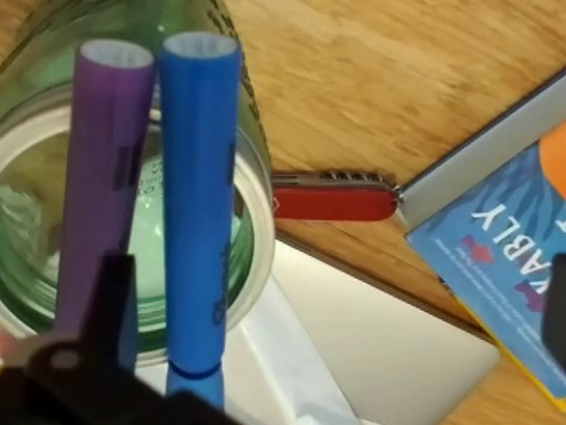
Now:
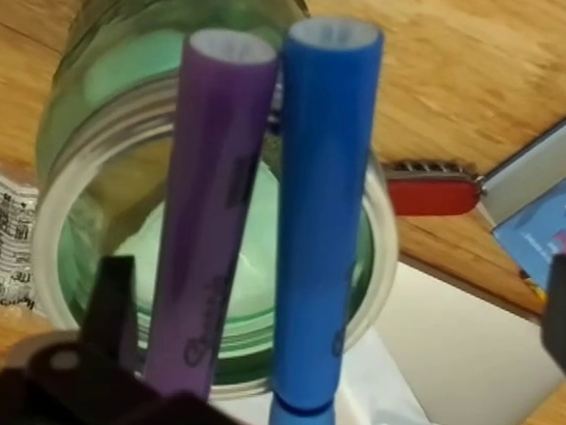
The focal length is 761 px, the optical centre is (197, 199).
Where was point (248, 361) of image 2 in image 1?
[152, 335]
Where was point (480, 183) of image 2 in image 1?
[398, 192]
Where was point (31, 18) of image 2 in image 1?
out of view
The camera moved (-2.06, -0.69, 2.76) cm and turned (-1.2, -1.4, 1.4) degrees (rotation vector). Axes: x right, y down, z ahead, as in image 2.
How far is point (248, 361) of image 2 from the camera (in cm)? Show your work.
Same point in image 1: (152, 335)
Lens distortion: small
With the camera's turn undone = (152, 335) rotated by (1.2, 1.4, -1.4) degrees = (174, 319)
Shift in x = 174 - 248 = -74 px
Pixels from centre = 174 - 197 = -23 px
Depth = (focal length * move right - pixels from centre * move ahead) / shift = (761 * (-2.06) - (-23) * 2.76) / (-74) = (-1567.66 - (-63.48)) / (-74) = -1504.18 / (-74) = 20.3 cm
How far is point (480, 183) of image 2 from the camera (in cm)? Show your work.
Same point in image 1: (398, 192)
Lens distortion: small
With the camera's turn undone = (398, 192) rotated by (1.2, 1.4, -1.4) degrees = (418, 171)
Shift in x = 418 - 480 = -62 px
Pixels from centre = 418 - 197 = 221 px
Depth = (focal length * move right - pixels from centre * move ahead) / shift = (761 * (-2.06) - 221 * 2.76) / (-62) = (-1567.66 - 609.96) / (-62) = -2177.62 / (-62) = 35.1 cm
